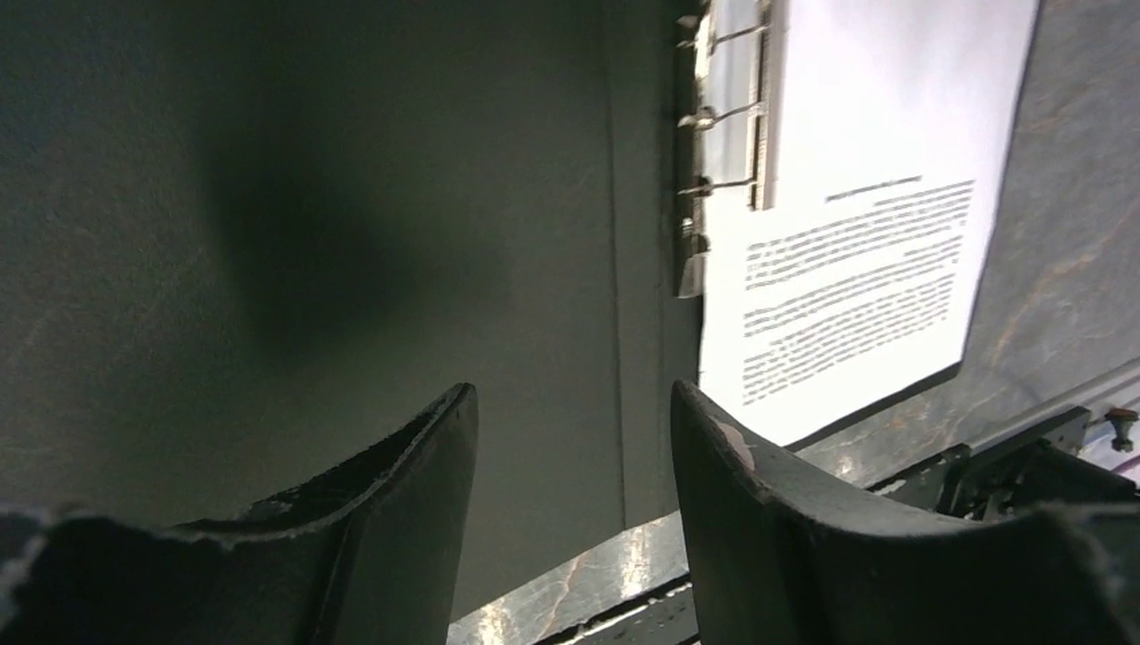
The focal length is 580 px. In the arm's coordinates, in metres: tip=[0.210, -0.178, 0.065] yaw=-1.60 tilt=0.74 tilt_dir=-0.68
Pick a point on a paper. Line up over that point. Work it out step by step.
Paper: at (844, 269)
Going straight down, the gripper lands at: (494, 336)
Offset right in the image ≈ 0.177 m
Offset up in the image ≈ 0.003 m
Image right, in the arm's axes = (cos(yaw), sin(yaw)) = (cos(-1.60), sin(-1.60)) = (-0.029, -1.000)
Image up, in the arm's axes = (-sin(yaw), cos(yaw)) = (1.000, -0.029)
Move = offset right * image right + offset up * image up = 0.177 * (-0.029, -1.000) + 0.003 * (1.000, -0.029) = (-0.002, -0.177) m
New position = tip + move = (0.210, -0.178) + (-0.002, -0.177) = (0.208, -0.355) m
Length of the move = sqrt((-0.002)^2 + (-0.177)^2) = 0.177 m
Already lined up (within 0.02 m)? 0.177 >= 0.02, so no
